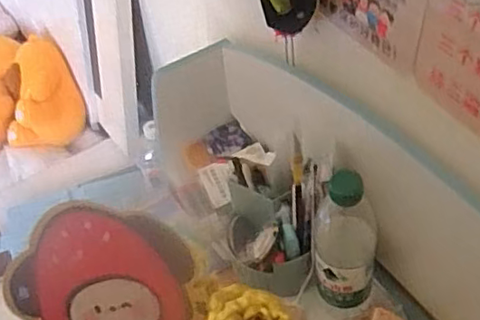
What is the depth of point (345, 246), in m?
0.570
